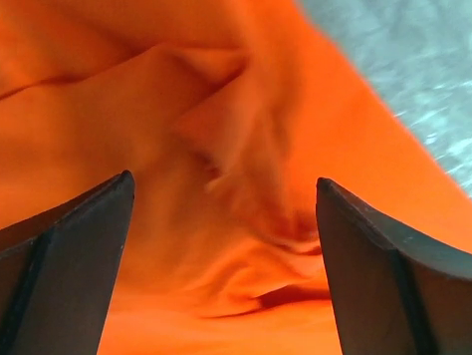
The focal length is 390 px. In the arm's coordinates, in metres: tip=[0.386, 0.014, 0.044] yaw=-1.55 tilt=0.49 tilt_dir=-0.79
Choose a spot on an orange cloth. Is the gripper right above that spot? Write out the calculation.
Orange cloth: pixel (106, 35)
Going straight down, the gripper lands at: (208, 156)
Offset right in the picture ~ -0.032 m
Offset up in the picture ~ 0.052 m
Picture right, in the arm's axes = (cos(yaw), sin(yaw)) = (cos(-1.55), sin(-1.55)) = (0.021, -1.000)
Picture up, in the arm's axes = (-sin(yaw), cos(yaw)) = (1.000, 0.021)
Move = offset right * picture right + offset up * picture up = -0.032 * (0.021, -1.000) + 0.052 * (1.000, 0.021) = (0.051, 0.033) m
Goal = tip + move = (0.386, 0.014) + (0.051, 0.033) = (0.437, 0.047) m
Distance to move = sqrt(0.051**2 + 0.033**2) = 0.061 m
Lined up (within 0.02 m)? 0.061 >= 0.02, so no
